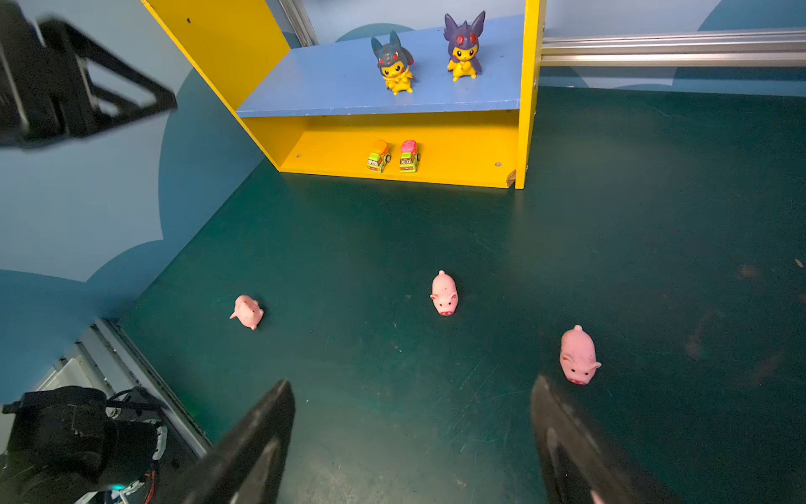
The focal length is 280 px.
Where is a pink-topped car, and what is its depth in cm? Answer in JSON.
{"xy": [409, 156], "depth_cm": 49.5}
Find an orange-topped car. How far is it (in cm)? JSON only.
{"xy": [378, 156], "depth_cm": 51.7}
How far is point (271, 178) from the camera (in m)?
0.637
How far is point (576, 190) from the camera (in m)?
0.414
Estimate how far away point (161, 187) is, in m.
0.540
